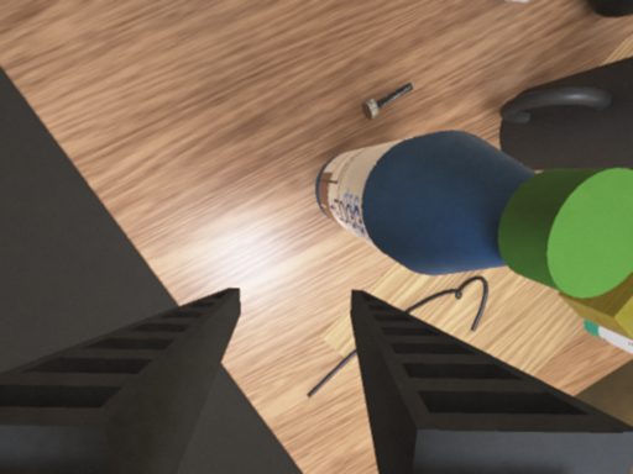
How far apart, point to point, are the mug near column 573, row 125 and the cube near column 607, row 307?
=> 19.3 cm
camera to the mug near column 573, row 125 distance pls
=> 19.2 cm
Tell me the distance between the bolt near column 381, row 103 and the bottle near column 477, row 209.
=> 16.5 cm
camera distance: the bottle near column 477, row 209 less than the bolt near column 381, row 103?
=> yes
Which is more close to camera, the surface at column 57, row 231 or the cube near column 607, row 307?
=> the cube near column 607, row 307
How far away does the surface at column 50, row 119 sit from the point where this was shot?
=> 18.4 cm
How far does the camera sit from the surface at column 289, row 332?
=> 25.4 cm
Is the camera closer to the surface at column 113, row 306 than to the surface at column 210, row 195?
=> no
